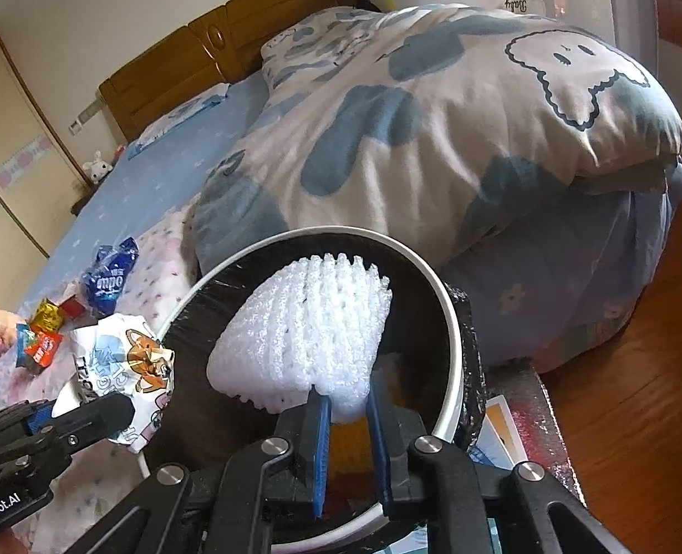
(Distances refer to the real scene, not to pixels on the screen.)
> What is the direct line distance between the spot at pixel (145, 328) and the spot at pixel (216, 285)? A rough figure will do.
It comes to 83 mm.
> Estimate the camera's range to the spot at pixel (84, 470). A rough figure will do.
It's roughly 179 mm from the lens.
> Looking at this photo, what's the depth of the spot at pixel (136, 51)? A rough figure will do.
I'd say 1603 mm.
